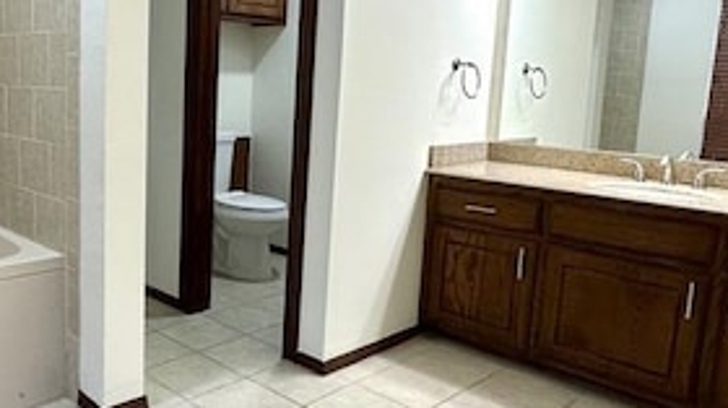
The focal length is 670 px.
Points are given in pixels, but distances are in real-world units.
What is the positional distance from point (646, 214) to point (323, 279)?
1.13 metres

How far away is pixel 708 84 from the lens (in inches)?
117

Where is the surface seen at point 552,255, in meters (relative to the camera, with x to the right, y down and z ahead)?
(0.67, 0.19, 2.83)

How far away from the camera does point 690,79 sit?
9.88ft

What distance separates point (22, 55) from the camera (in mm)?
2220

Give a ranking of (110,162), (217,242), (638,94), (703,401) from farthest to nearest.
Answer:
(217,242), (638,94), (703,401), (110,162)

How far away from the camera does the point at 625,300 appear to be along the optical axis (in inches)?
107

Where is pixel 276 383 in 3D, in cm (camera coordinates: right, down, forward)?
(-35, 68, 261)

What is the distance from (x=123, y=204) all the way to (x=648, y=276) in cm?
183

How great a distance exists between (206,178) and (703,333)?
6.50ft

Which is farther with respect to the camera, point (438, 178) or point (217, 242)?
point (217, 242)

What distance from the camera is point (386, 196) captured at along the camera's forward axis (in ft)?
9.34

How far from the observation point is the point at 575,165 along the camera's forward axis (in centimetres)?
329

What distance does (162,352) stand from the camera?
2.75m

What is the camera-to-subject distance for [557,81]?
10.9 feet

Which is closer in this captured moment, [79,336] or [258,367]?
[79,336]

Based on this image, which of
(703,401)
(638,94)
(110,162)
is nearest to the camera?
(110,162)

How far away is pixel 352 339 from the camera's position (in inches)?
112

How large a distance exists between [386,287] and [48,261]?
1.41 m

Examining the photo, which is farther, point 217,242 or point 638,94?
point 217,242

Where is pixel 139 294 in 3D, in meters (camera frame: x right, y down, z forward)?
(-0.76, 0.31, 2.16)

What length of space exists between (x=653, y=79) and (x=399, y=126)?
1.05 m

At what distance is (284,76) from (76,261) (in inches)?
93.9
